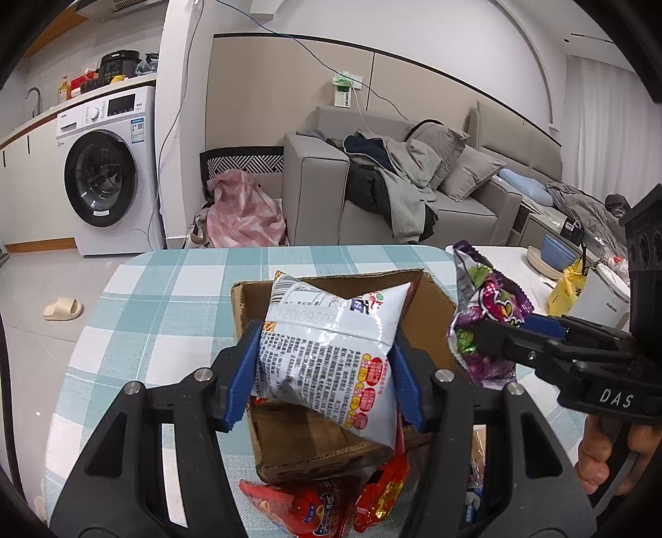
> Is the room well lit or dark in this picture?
The room is well lit and easy to see.
> More than 0.07 m between the camera and the white packet at (331, 352)?
yes
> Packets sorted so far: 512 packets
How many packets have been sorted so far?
512 packets
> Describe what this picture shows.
A gripper holds a snack packet over a cardboard box on a checked tablecloth, with another gripper holding a shiny packet at the right and a living area behind.
